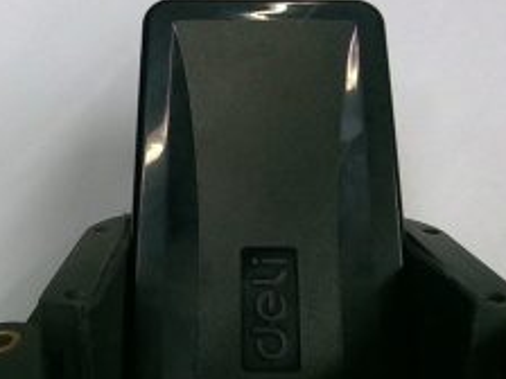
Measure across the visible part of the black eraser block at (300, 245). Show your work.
Physical span ~ 4.3 cm
Opposite edges: (136, 245), (400, 245)
Span in pixels = 400 - 136 = 264 px
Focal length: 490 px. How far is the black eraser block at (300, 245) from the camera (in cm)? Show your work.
Distance from the camera = focal length * physical span / span in pixels = 490 * 4.3 / 264 = 8.0 cm
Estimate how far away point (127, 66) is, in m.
0.161
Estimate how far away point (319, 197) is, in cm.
8.2
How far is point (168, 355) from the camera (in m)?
0.074
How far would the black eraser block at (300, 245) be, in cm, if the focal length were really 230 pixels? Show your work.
Distance from the camera = focal length * physical span / span in pixels = 230 * 4.3 / 264 = 3.7 cm
